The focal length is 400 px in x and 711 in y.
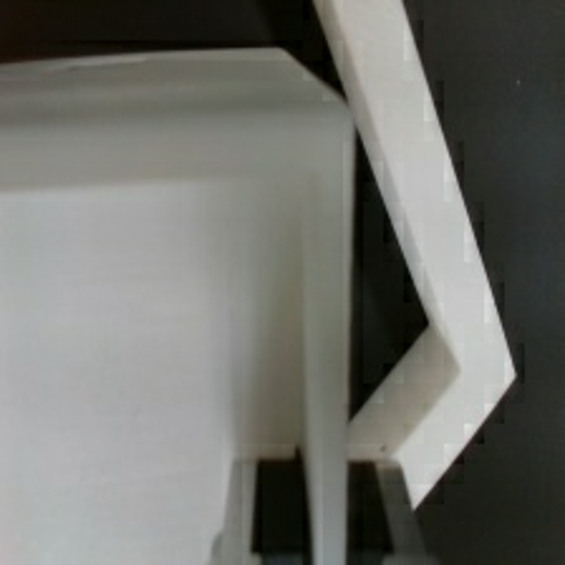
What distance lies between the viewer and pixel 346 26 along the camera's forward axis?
13.9 cm

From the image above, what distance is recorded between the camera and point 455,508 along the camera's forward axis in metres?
0.219

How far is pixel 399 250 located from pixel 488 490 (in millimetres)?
99

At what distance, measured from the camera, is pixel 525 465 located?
0.725ft

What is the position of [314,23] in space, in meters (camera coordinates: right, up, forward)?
(0.011, 0.059, 0.164)

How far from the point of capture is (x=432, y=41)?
0.172 meters

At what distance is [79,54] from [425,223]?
0.457ft

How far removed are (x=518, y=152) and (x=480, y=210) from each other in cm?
2.2

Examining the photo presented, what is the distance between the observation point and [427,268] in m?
0.160

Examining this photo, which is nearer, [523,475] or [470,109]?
[470,109]

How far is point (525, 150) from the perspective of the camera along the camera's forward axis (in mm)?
187

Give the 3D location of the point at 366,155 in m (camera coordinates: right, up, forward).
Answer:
(0.036, 0.031, 0.177)

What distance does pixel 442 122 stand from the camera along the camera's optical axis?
179 mm

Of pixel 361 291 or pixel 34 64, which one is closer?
pixel 34 64

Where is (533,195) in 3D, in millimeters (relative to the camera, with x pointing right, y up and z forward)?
(119, 22, 192)

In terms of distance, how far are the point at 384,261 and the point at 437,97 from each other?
0.153 ft

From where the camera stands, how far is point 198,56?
159 mm

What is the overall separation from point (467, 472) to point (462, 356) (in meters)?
0.065

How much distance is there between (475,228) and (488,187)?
1.2 centimetres

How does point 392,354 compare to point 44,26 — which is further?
point 392,354

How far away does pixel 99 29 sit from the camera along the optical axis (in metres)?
0.154
